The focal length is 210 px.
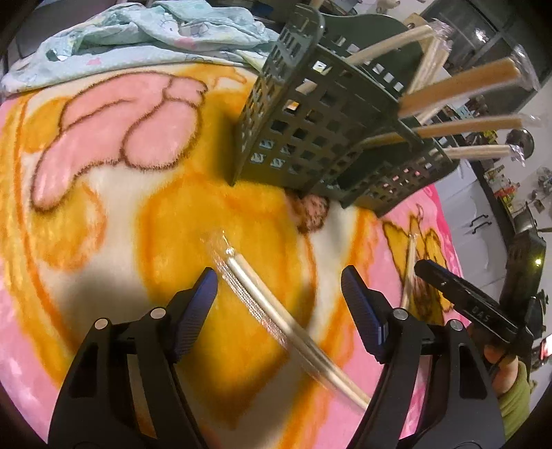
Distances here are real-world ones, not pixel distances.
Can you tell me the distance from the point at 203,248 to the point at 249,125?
8.5 cm

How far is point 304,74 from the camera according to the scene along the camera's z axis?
80 mm

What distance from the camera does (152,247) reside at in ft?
0.337

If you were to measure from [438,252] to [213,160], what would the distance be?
0.366 m

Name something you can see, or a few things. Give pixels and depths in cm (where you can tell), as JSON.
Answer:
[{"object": "blanket", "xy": [103, 207], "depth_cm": 9.5}, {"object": "dark green lattice holder", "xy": [310, 114], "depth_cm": 10.5}, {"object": "pale blue cloth", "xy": [137, 31]}]

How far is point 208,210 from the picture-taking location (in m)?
0.129

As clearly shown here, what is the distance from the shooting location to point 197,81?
0.180 metres

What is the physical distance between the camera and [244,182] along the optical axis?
152mm

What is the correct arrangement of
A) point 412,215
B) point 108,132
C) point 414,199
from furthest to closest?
1. point 414,199
2. point 412,215
3. point 108,132

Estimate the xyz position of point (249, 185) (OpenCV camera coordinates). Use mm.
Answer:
(-19, -25, 153)

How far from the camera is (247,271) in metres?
0.121

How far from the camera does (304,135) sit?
0.392 feet

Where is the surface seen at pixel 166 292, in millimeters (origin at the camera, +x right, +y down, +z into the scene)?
(-57, 38, 97)

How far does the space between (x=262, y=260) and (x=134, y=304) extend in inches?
3.18

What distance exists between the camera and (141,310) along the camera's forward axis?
0.086 meters

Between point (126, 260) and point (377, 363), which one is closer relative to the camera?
point (126, 260)

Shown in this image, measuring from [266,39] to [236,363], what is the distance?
38.5 centimetres

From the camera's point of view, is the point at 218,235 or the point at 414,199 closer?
the point at 218,235
